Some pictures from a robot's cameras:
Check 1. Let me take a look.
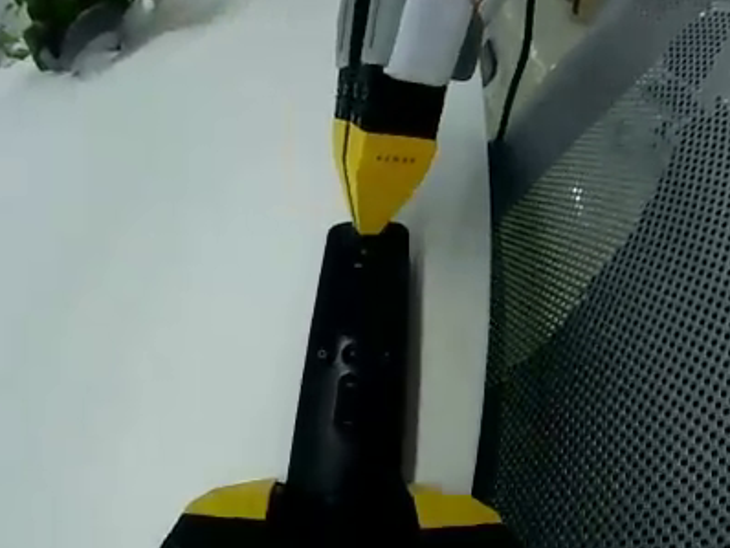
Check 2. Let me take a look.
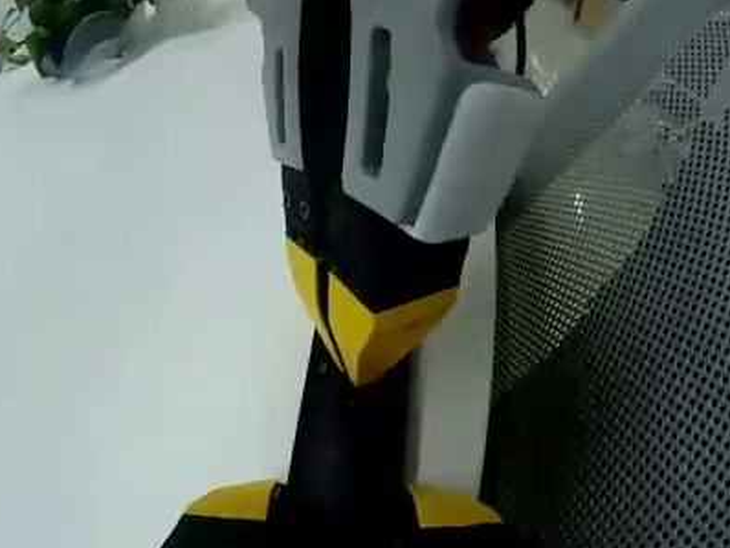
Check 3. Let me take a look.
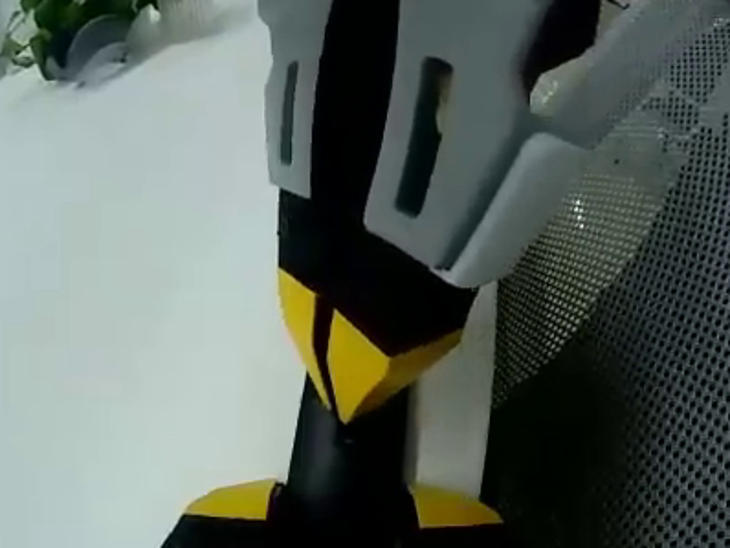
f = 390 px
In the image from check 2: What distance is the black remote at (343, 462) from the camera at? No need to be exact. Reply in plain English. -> 114 mm.
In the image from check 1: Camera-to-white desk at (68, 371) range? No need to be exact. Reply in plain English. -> Its depth is about 134 mm.
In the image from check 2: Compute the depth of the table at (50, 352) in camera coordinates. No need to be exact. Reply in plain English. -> I'd estimate 142 mm.
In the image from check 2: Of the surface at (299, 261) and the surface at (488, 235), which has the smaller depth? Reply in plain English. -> The surface at (299, 261), I think.
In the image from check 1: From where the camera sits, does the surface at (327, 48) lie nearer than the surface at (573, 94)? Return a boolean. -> false
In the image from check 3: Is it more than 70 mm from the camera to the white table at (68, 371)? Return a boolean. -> true
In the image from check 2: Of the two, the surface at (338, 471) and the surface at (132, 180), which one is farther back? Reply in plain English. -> The surface at (132, 180) is the more distant one.
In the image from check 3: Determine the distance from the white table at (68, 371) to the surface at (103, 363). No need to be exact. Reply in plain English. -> That's roughly 21 mm.
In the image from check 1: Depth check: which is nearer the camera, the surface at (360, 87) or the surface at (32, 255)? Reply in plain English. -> Should be the surface at (360, 87).
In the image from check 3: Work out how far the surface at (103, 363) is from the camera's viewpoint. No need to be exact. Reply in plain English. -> Around 140 mm.
